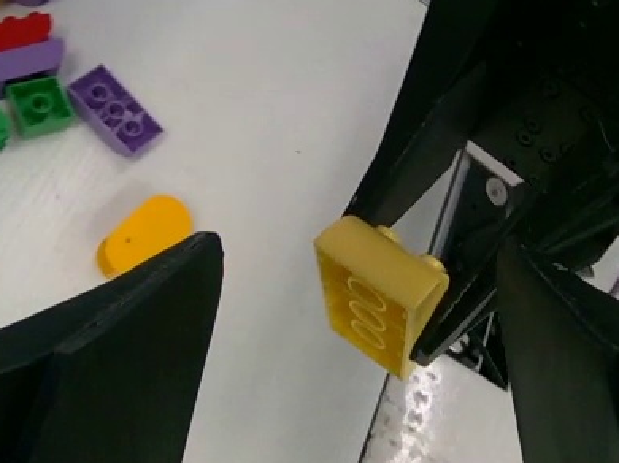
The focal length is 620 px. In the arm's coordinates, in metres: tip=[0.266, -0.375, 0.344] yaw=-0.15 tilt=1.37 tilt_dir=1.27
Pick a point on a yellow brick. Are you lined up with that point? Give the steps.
Yellow brick: at (381, 292)
Spot straight below the gripper: (335, 256)
Offset right in the picture ≈ 0.011 m
Offset up in the picture ≈ -0.008 m
Picture right, in the arm's axes = (cos(yaw), sin(yaw)) = (cos(-0.15), sin(-0.15)) = (0.989, -0.149)
Picture up, in the arm's axes = (-sin(yaw), cos(yaw)) = (0.149, 0.989)
Move = offset right · picture right + offset up · picture up = 0.011 · (0.989, -0.149) + (-0.008) · (0.149, 0.989) = (0.010, -0.010) m
Target = tip + move = (0.266, -0.375) + (0.010, -0.010) = (0.276, -0.385) m
Distance to move = √(0.010² + (-0.010)²) = 0.014 m
Lined up (within 0.02 m)? 0.014 < 0.02, so yes
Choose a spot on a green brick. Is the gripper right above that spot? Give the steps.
Green brick: at (40, 102)
Spot straight below the gripper: (335, 256)
Offset right in the picture ≈ -0.061 m
Offset up in the picture ≈ 0.169 m
Picture right, in the arm's axes = (cos(yaw), sin(yaw)) = (cos(-0.15), sin(-0.15)) = (0.989, -0.149)
Picture up, in the arm's axes = (-sin(yaw), cos(yaw)) = (0.149, 0.989)
Move = offset right · picture right + offset up · picture up = -0.061 · (0.989, -0.149) + 0.169 · (0.149, 0.989) = (-0.035, 0.176) m
Target = tip + move = (0.266, -0.375) + (-0.035, 0.176) = (0.231, -0.199) m
Distance to move = √((-0.035)² + 0.176²) = 0.179 m
Lined up (within 0.02 m)? 0.179 ≥ 0.02, so no
